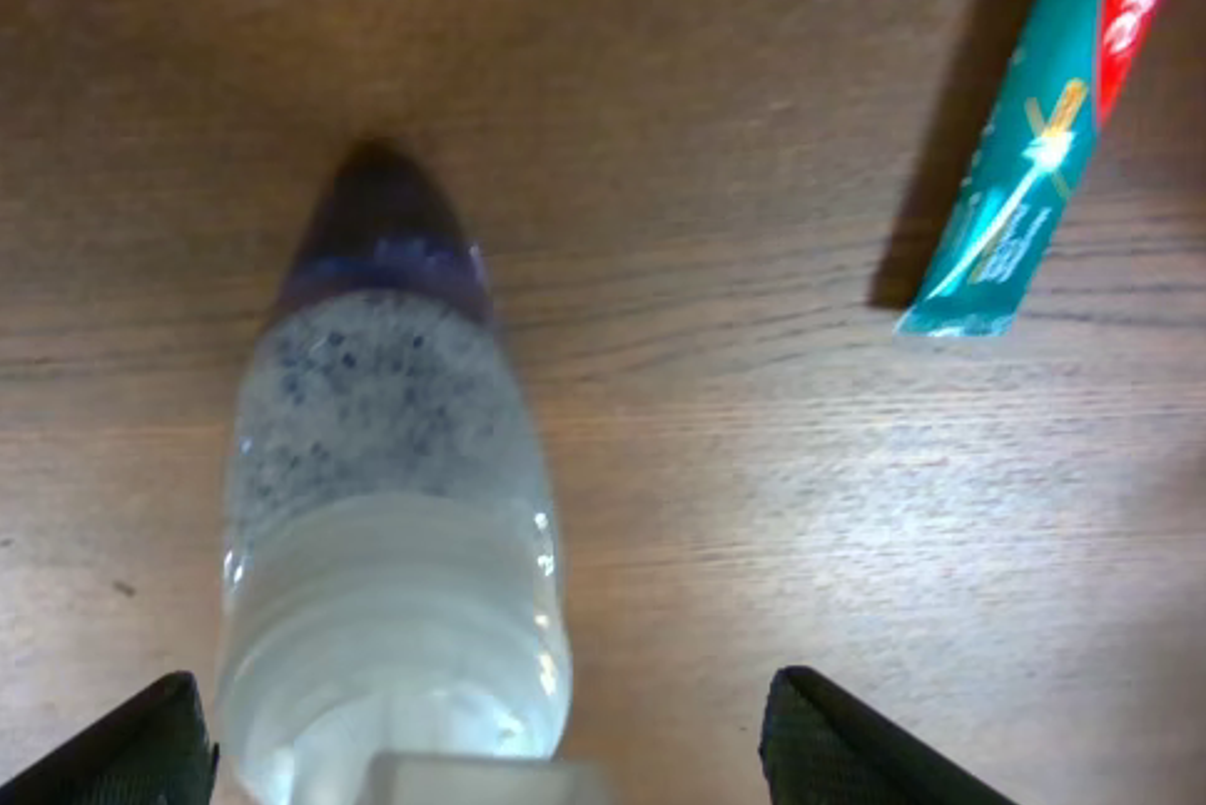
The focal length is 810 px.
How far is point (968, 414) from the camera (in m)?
0.23
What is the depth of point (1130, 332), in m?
0.22
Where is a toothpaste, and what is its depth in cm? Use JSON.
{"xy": [1087, 23], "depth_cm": 16.7}
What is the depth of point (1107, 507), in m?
0.25
